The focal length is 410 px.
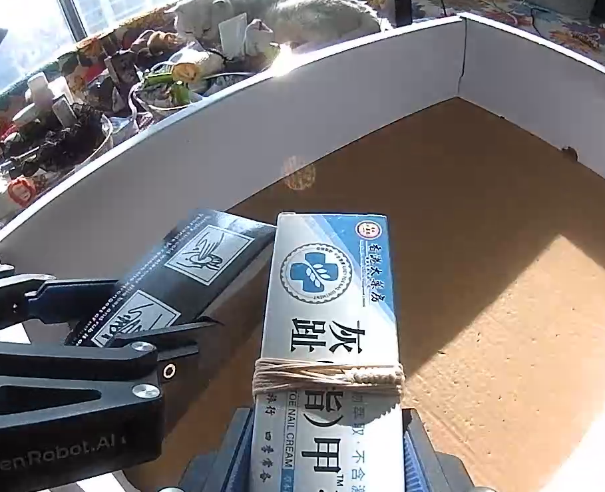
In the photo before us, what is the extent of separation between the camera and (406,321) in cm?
23.6

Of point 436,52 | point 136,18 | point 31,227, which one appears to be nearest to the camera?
point 31,227

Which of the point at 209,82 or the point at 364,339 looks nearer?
the point at 364,339

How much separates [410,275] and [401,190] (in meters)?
0.086

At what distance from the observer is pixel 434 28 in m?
0.336

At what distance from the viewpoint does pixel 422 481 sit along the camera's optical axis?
79mm

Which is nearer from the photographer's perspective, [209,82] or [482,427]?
[482,427]

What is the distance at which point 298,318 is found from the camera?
119 millimetres

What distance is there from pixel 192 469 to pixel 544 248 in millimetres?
269

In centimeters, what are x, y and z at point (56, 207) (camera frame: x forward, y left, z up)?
(23.0, 15.8, 3.1)

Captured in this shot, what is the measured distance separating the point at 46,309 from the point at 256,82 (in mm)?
204

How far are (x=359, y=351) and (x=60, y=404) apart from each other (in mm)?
83

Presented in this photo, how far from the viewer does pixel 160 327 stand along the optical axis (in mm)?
140

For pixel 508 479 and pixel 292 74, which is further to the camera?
pixel 292 74

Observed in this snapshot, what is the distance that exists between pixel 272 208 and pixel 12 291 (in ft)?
0.699

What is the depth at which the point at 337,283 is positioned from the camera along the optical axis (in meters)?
0.127

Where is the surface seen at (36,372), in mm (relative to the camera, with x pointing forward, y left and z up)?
(90, 73, -31)

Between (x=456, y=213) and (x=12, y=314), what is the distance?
283 mm

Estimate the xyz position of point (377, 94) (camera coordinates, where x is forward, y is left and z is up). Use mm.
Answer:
(349, -65, 138)

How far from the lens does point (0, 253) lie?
0.215 m

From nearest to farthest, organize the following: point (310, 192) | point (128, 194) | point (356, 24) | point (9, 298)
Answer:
point (9, 298), point (128, 194), point (310, 192), point (356, 24)

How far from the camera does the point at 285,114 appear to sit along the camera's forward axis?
30.6 centimetres

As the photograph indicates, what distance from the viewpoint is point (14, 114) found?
0.845 meters
